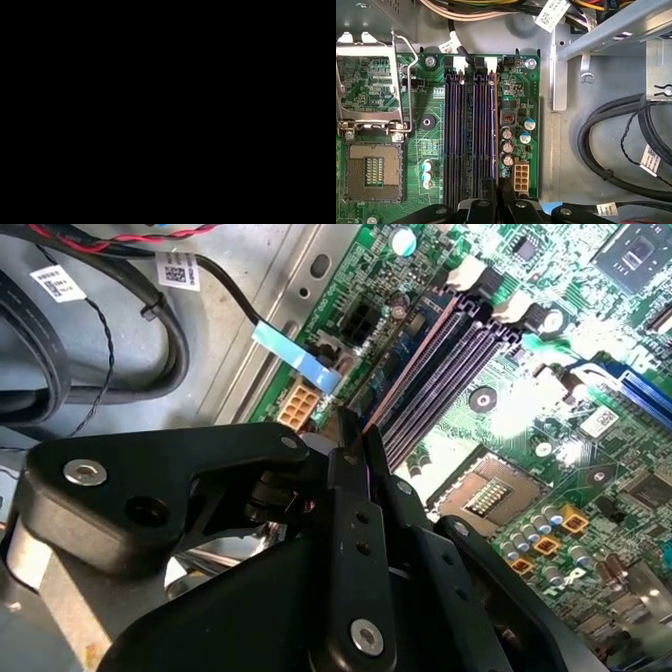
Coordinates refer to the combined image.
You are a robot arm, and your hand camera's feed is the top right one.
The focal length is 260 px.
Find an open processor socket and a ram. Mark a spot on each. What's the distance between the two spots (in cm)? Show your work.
Open processor socket: pixel (374, 169), depth ≈ 18.7 cm
Ram: pixel (496, 135), depth ≈ 18.0 cm
Gap in the image plane ≈ 9.1 cm
Depth gap = 18.7 - 18.0 = 0.7 cm
Distance = sqrt(gap in the image plane^2 + depth gap^2) = sqrt(9.1^2 + 0.7^2) = 9.1 cm
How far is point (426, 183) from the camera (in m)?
0.187
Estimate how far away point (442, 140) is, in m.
0.187
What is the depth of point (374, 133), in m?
0.186
